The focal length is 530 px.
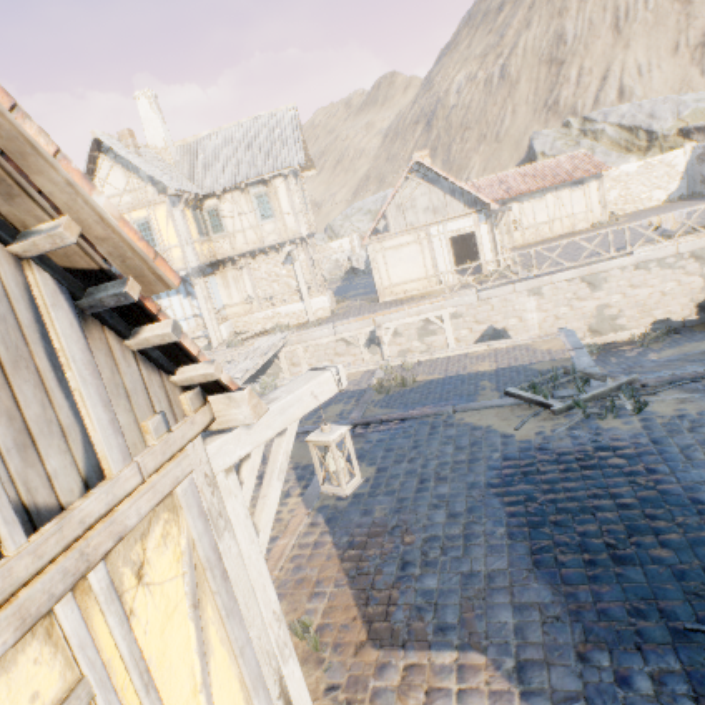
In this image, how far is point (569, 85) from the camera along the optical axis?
2534 inches

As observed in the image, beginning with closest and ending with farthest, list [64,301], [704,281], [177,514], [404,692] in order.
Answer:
[64,301]
[177,514]
[404,692]
[704,281]

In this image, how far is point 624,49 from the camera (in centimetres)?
6233

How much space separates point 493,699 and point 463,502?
306cm

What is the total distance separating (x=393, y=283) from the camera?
25941mm

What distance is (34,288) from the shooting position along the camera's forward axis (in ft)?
7.14

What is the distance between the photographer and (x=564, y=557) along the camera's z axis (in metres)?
5.82

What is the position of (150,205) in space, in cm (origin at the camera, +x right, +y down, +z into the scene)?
(-857, -617, 2202)

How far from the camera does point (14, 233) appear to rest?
2.09 m

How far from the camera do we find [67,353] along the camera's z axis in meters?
2.24

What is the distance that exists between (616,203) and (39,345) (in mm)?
39850

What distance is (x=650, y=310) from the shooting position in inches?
873

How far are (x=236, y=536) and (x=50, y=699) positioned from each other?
1.49m

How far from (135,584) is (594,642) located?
412 cm

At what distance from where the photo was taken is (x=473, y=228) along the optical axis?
25.1 meters

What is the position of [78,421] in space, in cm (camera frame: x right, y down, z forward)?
(-123, 31, 228)

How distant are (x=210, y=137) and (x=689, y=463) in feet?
82.3

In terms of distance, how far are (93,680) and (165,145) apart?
27.2 m

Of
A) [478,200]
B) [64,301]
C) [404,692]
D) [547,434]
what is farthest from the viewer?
[478,200]

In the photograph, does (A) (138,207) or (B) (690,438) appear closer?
(B) (690,438)

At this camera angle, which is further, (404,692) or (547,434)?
(547,434)

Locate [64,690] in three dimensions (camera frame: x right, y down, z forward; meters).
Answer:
(-1.12, 1.31, 1.93)

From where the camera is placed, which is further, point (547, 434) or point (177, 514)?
point (547, 434)
